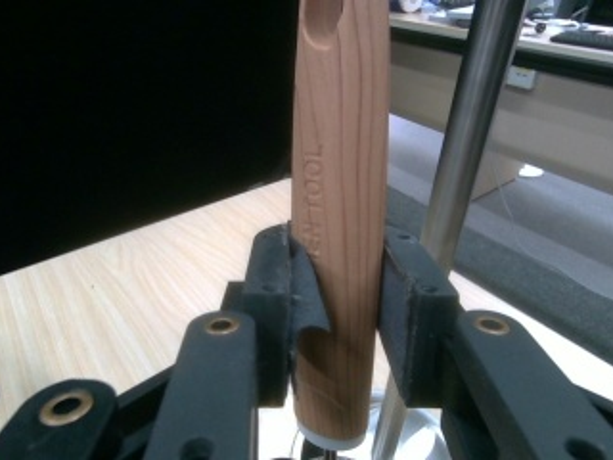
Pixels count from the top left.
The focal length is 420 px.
### Who's closer to the camera, the point at (x=269, y=196) or the point at (x=612, y=317)?
the point at (x=269, y=196)

### Between the point at (x=338, y=405) and the point at (x=612, y=317), what's the distance? (in mm)
1846 millimetres

### Compare the depth of the point at (x=338, y=405) and the point at (x=167, y=79). Which is farther?
the point at (x=167, y=79)

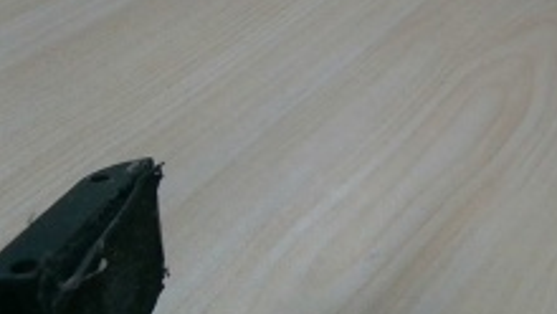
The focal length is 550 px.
### Who's closer to the camera, the point at (x=512, y=92) or the point at (x=330, y=188)?
the point at (x=330, y=188)

### Between the point at (x=517, y=234) and the point at (x=330, y=188), what's the distance? (in mm)
55 millimetres

